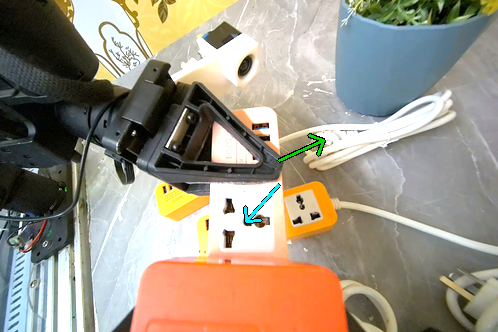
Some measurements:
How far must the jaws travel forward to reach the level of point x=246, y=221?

25 millimetres

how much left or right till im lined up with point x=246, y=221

right 7 millimetres

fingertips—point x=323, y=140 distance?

216 millimetres

